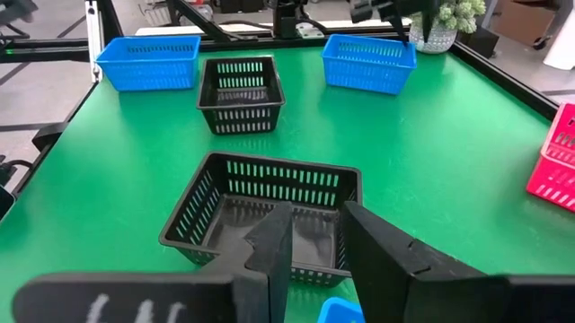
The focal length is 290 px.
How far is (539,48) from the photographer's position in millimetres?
2765

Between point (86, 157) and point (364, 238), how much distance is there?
1.274ft

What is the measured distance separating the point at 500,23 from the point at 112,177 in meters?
3.866

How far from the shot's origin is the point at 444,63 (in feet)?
1.911

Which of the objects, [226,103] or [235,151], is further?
[226,103]

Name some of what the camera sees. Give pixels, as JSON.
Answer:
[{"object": "black basket", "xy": [260, 211]}]

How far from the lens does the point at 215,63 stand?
461 millimetres

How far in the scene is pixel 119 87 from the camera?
46.6 cm

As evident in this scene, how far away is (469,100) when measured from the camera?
1.567 ft

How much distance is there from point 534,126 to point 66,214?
610 mm

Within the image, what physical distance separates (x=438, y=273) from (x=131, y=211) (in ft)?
1.014

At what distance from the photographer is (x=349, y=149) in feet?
1.244

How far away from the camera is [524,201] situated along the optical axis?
31.7 cm

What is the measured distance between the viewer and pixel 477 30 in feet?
8.451

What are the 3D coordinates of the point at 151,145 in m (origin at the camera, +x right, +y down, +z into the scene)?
(-0.179, -0.024, 0.377)

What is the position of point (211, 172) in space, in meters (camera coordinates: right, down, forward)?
(-0.077, 0.008, 0.289)

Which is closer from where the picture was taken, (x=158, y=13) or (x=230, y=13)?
(x=158, y=13)

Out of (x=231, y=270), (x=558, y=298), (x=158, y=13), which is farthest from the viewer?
(x=158, y=13)
